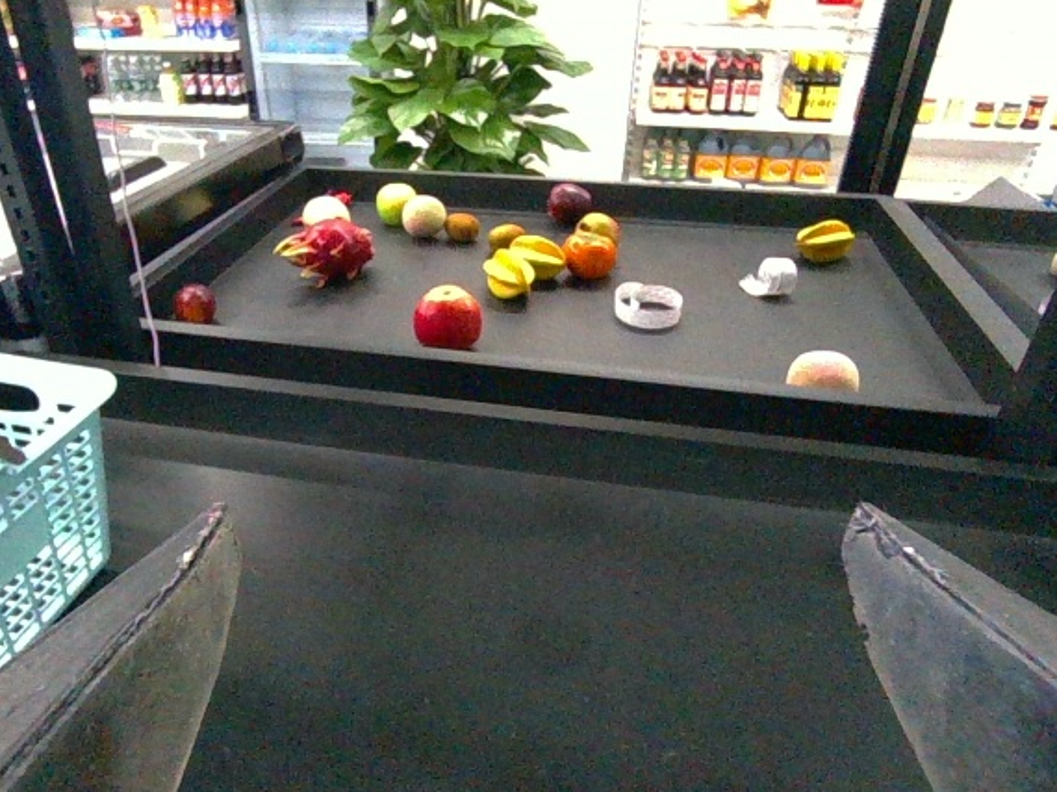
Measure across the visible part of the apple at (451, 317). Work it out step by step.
Real size ≈ 9.7 cm
Opposite edges: (412, 317), (483, 317)
Size in the image = 483 - 412 = 71 px
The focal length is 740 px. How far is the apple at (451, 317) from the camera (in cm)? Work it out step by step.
Depth = focal length × real size / size in the image = 740 × 9.7 / 71 = 101.1 cm
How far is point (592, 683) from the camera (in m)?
0.582
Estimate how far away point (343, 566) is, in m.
0.686
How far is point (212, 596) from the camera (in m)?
0.089
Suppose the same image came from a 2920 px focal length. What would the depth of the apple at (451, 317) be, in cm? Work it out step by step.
Depth = focal length × real size / size in the image = 2920 × 9.7 / 71 = 398.9 cm
